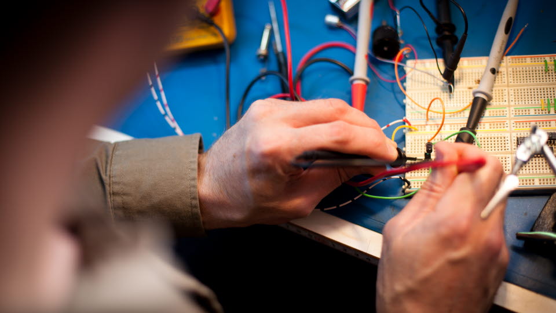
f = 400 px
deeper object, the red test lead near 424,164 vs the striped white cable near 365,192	The striped white cable.
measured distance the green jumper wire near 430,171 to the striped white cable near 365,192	5 centimeters.
